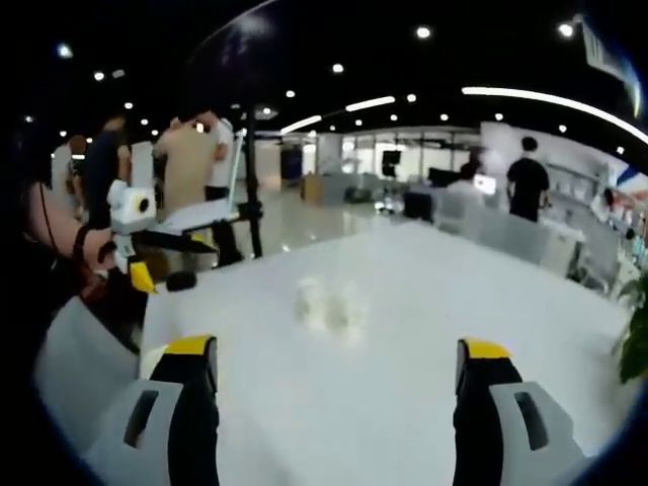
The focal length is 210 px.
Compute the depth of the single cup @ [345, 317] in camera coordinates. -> 32.9 cm
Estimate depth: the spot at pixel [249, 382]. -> 25.0 cm
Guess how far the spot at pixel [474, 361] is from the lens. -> 7.3 cm
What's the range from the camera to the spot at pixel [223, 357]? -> 28.4 cm
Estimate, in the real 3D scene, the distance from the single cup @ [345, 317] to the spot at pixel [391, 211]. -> 489.4 cm
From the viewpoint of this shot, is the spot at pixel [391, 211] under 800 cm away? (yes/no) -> Yes
